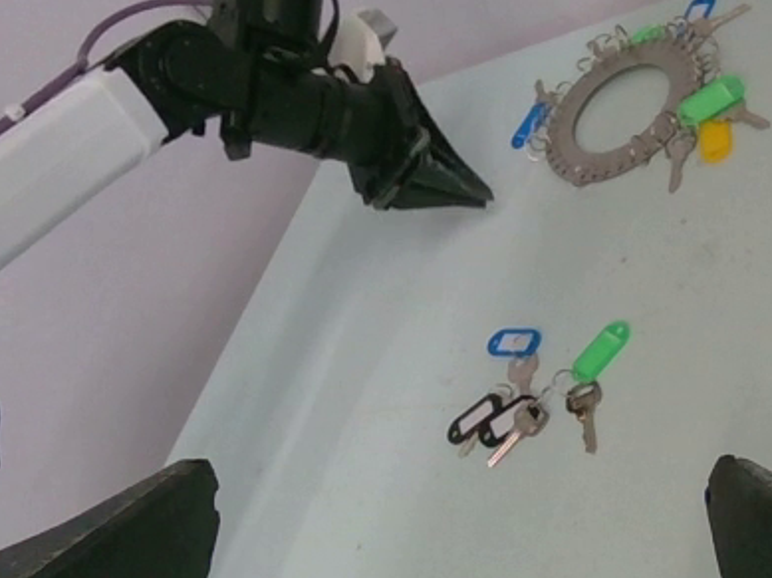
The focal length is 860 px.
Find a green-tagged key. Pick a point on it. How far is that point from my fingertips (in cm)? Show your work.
Where the fingertips would meet: pixel (462, 475), depth ≈ 14.9 cm
Green-tagged key: pixel (608, 344), depth ≈ 55.2 cm
Ahead = object depth - fingertip depth = 55.2 - 14.9 = 40.3 cm
Right of the fingertips ≈ 9.3 cm
Down from the fingertips ≈ -3.8 cm
Straight-line distance = √(ahead² + right² + down²) = √(40.3² + 9.3² + (-3.8)²) = 41.5 cm
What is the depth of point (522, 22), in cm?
81.1
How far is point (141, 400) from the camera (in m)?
0.916
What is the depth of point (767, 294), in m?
0.496
